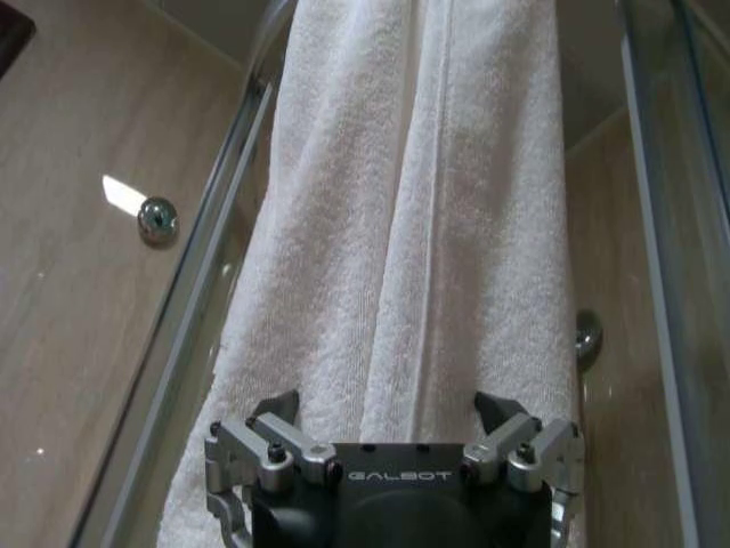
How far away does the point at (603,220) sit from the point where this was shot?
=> 0.909 m.
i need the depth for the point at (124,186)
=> 0.885 m.
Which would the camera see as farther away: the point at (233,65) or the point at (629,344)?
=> The point at (233,65).
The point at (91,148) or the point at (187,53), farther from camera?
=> The point at (187,53).
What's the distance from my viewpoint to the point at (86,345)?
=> 0.799 m.
